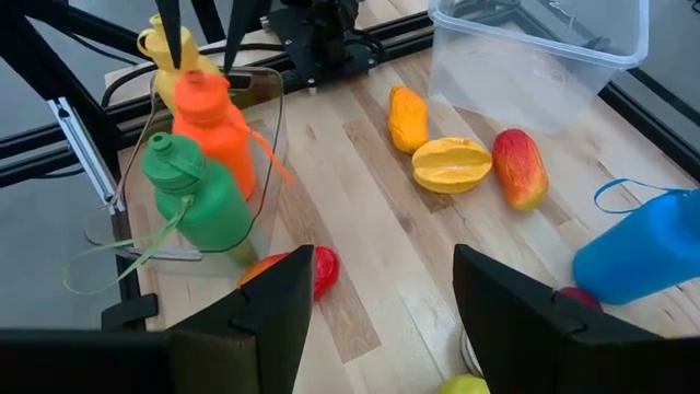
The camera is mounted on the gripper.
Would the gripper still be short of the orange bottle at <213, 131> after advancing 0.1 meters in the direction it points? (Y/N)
Y

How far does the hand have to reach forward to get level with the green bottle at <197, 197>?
Roughly 8.0 inches ahead of the tips.

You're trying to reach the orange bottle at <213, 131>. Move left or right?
I'm going with left.

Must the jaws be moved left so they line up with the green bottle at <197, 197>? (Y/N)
Y

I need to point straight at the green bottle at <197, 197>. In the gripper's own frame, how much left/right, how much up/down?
You'd move 5.9 inches to the left and 2.2 inches down.

